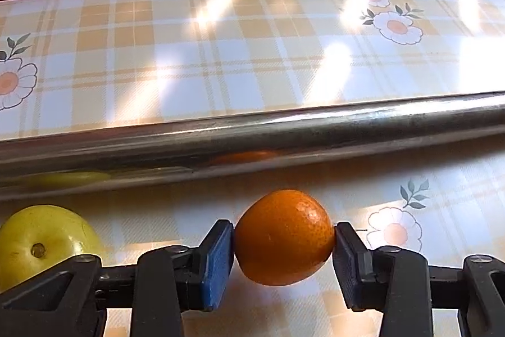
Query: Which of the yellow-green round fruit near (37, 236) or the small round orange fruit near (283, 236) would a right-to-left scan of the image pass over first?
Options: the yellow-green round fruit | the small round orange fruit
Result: the small round orange fruit
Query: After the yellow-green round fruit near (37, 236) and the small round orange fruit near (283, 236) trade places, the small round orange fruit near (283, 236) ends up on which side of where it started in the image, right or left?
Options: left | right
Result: left
